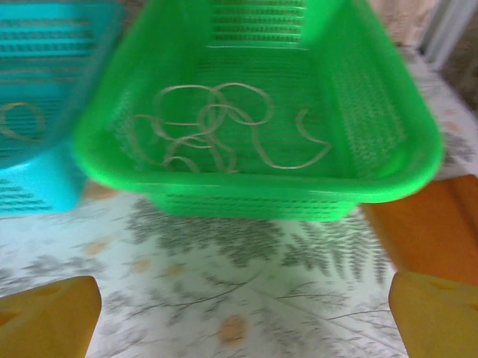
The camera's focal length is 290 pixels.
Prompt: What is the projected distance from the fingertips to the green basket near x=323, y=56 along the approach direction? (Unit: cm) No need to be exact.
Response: About 39 cm.

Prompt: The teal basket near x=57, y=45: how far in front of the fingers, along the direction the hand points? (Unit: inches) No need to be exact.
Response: It's 13 in.

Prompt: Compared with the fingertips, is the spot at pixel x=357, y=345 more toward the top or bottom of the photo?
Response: The spot at pixel x=357, y=345 is nearer the bottom of the photo than the fingertips.

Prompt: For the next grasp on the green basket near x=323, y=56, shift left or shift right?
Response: Right.

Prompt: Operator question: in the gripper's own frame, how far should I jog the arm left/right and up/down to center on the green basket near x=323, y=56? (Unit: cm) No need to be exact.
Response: It's 12 cm right and 5 cm up.

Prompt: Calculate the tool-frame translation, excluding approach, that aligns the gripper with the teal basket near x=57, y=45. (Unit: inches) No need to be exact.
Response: It's 9 in left and 3 in up in the gripper's frame.

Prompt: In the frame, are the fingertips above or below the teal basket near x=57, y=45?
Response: In the frame, the fingertips are below the teal basket near x=57, y=45.

